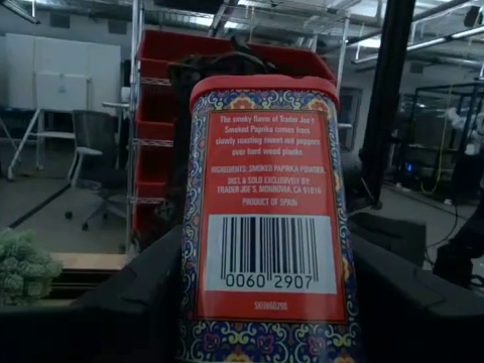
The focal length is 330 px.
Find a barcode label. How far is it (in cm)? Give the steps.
Location: (268, 256)
Opposite edges: (207, 252), (333, 254)
Size in the image = sqrt((333 - 207)**2 + (254 - 252)**2) = 126 px
Physical size ~ 3.1 cm
Depth = focal length * physical size / size in the image = 330 * 3.1 / 126 = 8.1 cm
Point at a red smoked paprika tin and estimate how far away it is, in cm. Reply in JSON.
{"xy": [268, 306], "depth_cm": 7.6}
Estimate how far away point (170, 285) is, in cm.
7.2
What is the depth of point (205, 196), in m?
0.088
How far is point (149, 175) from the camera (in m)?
1.941
